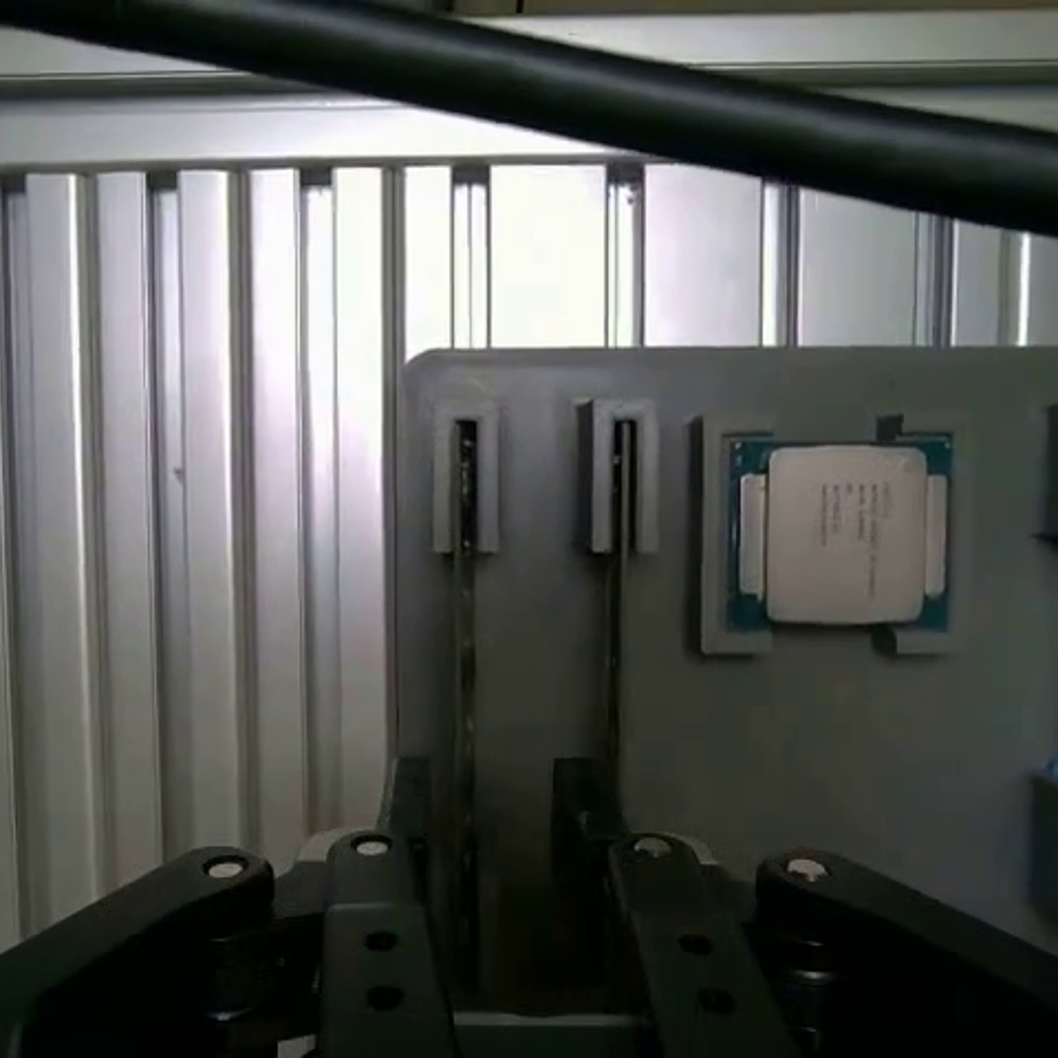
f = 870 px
A gripper closing on the processor chip needs an opening of about 3.9 cm.
The image puts the processor chip at a depth of 20.3 cm.
